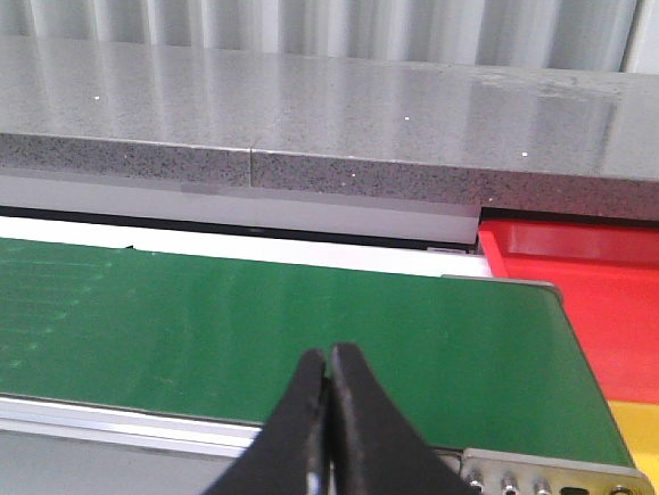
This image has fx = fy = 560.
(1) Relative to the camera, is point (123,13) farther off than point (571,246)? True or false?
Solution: True.
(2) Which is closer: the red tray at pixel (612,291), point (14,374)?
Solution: Looks like point (14,374).
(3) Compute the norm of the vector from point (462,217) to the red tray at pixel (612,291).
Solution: About 14.3 cm, straight-line.
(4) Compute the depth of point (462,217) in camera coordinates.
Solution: 53.3 cm.
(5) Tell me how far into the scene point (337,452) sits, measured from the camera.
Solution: It's 9.2 cm away.
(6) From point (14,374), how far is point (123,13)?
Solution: Best guess: 89.4 cm.
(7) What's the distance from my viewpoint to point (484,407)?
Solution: It's roughly 26.3 cm from the lens.
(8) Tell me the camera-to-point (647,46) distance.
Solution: 91.1 cm or so.
